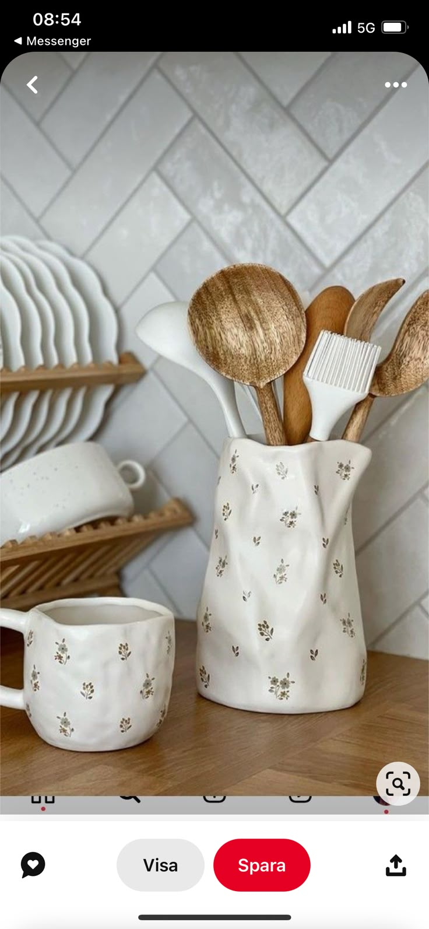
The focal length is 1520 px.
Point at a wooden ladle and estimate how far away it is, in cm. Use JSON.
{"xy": [249, 330], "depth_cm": 103.1}
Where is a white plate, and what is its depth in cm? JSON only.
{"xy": [97, 335], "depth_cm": 134.3}
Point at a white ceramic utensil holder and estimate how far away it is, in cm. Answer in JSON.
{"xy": [282, 579], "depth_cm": 104.1}
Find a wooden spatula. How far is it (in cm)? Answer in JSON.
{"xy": [292, 379], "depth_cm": 106.4}
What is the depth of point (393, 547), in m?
1.193
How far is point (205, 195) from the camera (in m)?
1.265
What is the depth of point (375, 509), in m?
1.200
